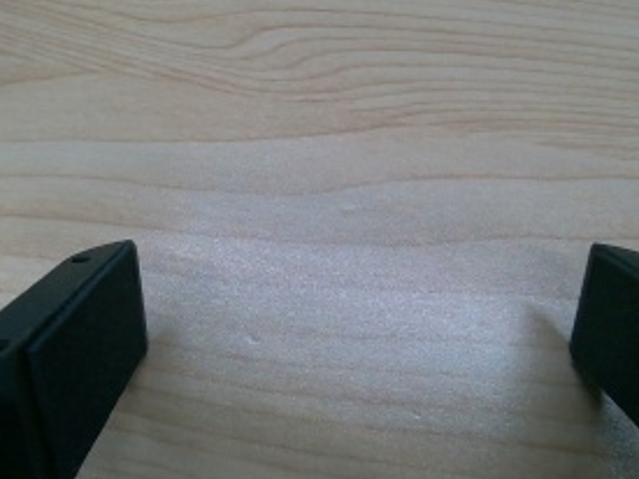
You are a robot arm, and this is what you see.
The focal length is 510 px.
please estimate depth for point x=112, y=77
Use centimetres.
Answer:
13.1 cm
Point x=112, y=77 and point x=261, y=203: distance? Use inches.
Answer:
2.2 in
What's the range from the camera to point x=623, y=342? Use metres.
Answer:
0.077 m
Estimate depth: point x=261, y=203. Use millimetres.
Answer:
113 mm
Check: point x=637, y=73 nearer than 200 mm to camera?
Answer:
Yes
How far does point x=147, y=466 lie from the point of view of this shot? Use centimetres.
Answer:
8.8 cm
